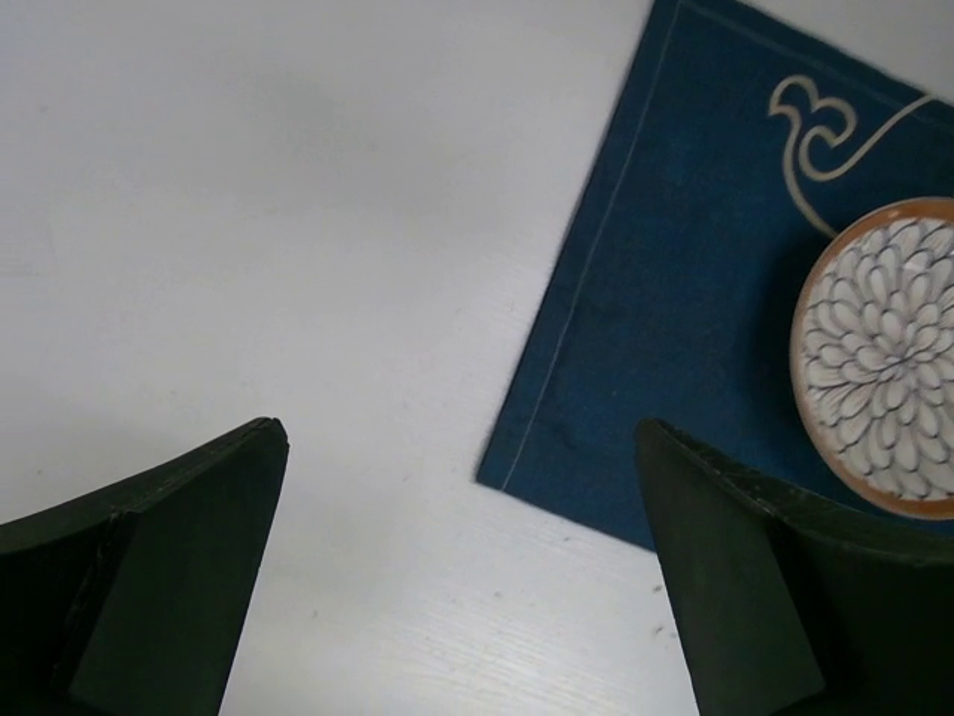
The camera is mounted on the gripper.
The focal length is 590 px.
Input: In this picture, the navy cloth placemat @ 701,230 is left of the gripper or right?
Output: right
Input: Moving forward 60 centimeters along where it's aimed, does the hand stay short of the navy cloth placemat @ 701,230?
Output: no
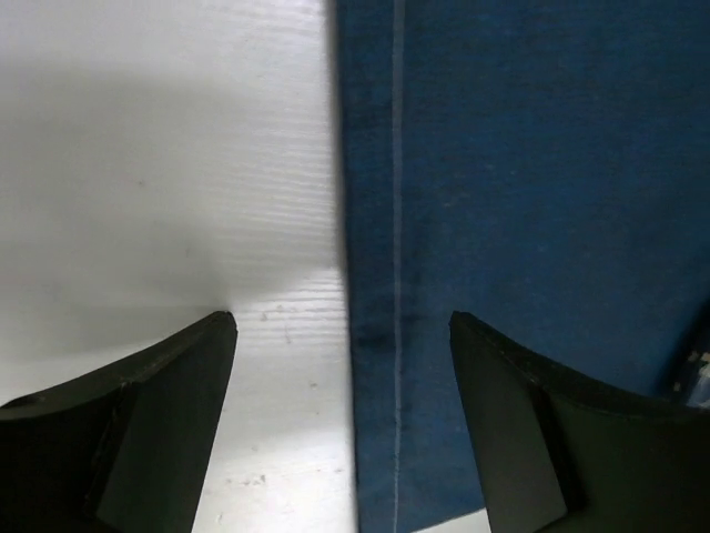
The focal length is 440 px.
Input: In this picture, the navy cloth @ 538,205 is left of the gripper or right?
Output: right
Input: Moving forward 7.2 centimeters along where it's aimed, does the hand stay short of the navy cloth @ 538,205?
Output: no
